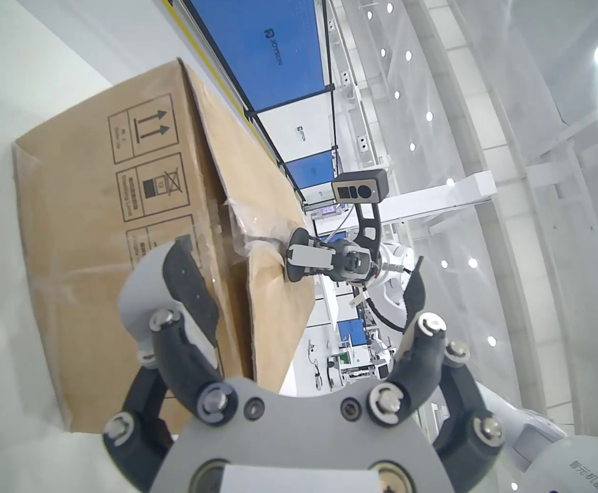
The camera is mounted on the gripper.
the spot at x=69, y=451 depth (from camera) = 15.7cm.
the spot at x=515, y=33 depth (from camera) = 353.6cm.
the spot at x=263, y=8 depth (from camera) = 178.2cm.
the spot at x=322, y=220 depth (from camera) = 656.4cm.
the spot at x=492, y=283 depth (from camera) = 513.0cm.
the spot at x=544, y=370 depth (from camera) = 435.4cm.
